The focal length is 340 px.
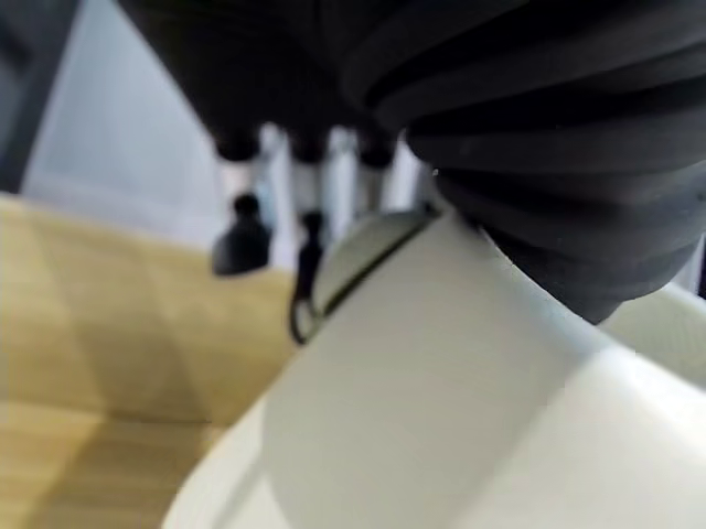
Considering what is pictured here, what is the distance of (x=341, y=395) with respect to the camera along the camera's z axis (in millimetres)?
74

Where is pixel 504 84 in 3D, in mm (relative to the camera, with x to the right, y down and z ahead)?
(23, -31, 54)

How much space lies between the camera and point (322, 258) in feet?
0.44

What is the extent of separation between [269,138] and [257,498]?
0.10 meters

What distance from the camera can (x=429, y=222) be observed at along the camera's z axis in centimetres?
8.0

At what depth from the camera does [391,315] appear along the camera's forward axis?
0.07 metres

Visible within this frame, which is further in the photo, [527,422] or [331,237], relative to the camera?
[331,237]

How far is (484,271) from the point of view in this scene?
6.7cm

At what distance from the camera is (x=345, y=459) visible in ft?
0.23

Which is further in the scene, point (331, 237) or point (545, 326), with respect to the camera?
point (331, 237)

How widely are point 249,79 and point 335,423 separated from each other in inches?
3.19

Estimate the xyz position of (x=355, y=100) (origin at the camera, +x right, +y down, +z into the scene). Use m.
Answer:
(-0.001, -0.039, 0.073)

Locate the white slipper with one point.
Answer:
[440,408]

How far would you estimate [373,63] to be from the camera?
0.06 meters

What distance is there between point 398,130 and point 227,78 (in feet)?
0.14

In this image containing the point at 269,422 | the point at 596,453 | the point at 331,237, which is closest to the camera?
the point at 596,453

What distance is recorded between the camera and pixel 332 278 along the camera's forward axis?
3.40 inches

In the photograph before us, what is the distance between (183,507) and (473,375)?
0.287 feet
